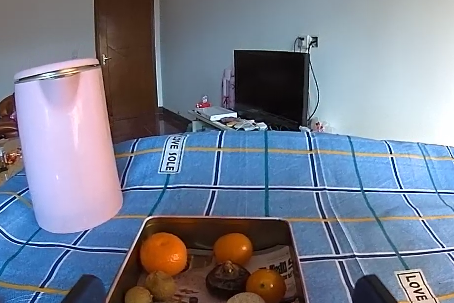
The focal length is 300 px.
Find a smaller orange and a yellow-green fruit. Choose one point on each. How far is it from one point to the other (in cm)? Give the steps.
Smaller orange: at (265, 282), depth ~ 23.6 cm
Yellow-green fruit: at (136, 298), depth ~ 23.6 cm
Gap in the image plane ~ 10.9 cm
Depth gap = 23.6 - 23.6 = 0.0 cm
Total distance = sqrt(gap in the image plane**2 + depth gap**2) = sqrt(10.9**2 + 0.0**2) = 10.9 cm
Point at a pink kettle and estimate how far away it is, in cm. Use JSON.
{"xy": [59, 99], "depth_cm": 29.3}
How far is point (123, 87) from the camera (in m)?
4.073
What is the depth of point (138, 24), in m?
3.796
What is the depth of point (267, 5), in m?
1.911
